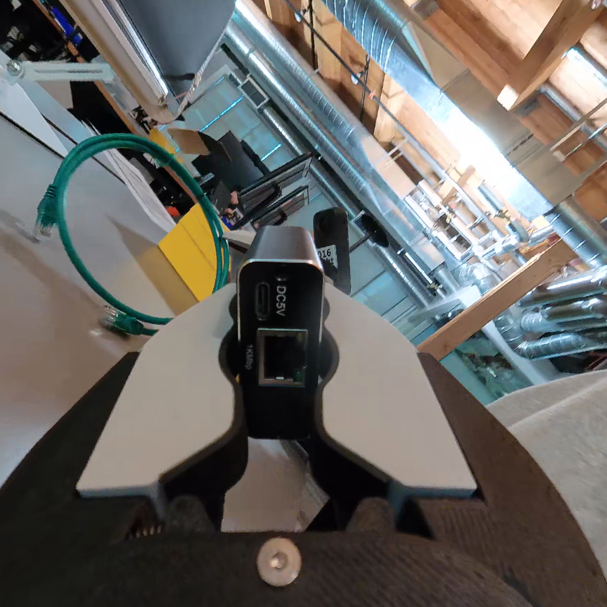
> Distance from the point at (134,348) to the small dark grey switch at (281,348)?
~209 mm
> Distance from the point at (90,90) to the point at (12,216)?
~2678 mm
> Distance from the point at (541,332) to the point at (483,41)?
~2772 mm
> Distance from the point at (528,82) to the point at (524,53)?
~568 mm
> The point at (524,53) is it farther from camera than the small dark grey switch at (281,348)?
Yes
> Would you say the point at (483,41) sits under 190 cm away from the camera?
No
